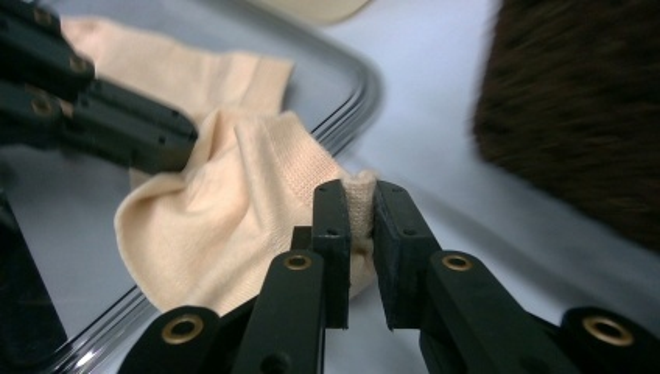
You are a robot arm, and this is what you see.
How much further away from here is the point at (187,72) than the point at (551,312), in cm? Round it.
8
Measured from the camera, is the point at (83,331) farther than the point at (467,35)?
no
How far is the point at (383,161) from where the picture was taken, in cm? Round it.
14
